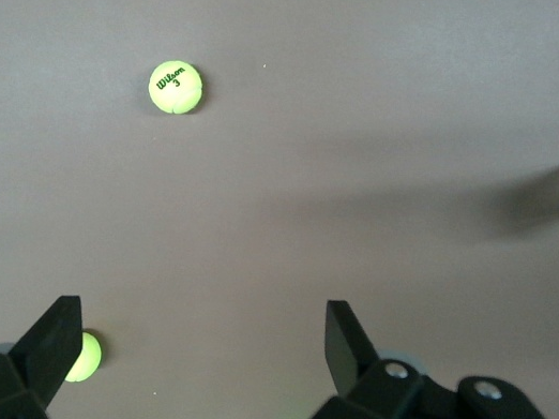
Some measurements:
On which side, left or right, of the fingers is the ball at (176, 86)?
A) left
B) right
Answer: A) left
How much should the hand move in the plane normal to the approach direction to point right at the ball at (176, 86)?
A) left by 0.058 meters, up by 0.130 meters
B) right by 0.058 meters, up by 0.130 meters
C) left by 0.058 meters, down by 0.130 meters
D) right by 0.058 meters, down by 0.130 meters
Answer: A) left by 0.058 meters, up by 0.130 meters
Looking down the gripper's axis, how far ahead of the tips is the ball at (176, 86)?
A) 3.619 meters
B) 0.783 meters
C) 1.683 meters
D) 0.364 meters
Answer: D) 0.364 meters
